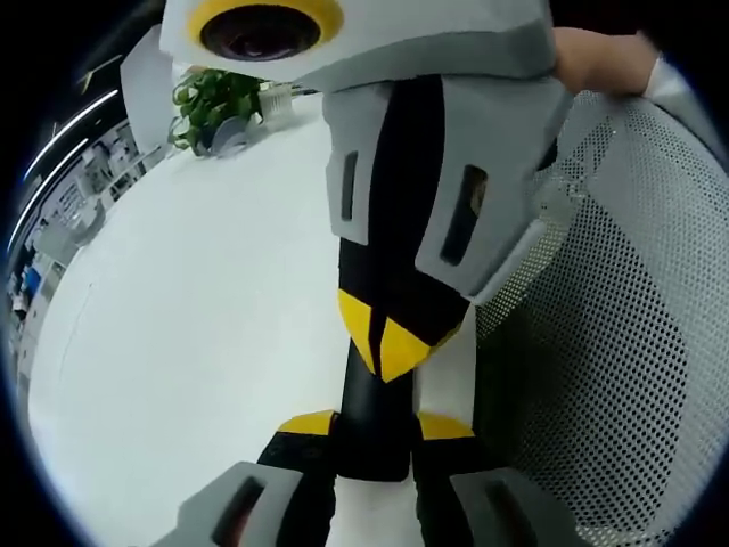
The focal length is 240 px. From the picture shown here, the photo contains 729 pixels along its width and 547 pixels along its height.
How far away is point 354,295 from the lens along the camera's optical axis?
10.7cm

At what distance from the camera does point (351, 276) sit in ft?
0.345

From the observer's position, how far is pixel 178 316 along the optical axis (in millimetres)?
163

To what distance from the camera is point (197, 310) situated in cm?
16.7

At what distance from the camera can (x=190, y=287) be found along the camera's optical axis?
0.181m

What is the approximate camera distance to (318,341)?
15.4 centimetres

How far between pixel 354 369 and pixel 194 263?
20.7cm

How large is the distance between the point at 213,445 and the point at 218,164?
503 millimetres

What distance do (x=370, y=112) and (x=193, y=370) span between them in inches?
7.73

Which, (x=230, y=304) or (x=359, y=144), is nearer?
(x=359, y=144)

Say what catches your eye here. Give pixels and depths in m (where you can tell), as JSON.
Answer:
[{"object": "slim black remote control", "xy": [370, 399], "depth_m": 0.115}, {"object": "grey mesh chair", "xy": [639, 342]}, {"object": "potted plant", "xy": [211, 103]}, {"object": "white table", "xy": [194, 320], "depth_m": 0.161}]

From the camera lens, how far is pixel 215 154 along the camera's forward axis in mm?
395

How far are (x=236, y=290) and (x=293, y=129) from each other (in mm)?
493

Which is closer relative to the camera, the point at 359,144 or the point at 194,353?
the point at 359,144

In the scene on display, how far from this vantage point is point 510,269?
60mm

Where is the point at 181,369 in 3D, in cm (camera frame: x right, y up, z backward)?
(-15.4, -6.1, -13.5)

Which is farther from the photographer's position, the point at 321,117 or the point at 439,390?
the point at 321,117

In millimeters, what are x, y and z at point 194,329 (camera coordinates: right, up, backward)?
(-152, -32, -156)
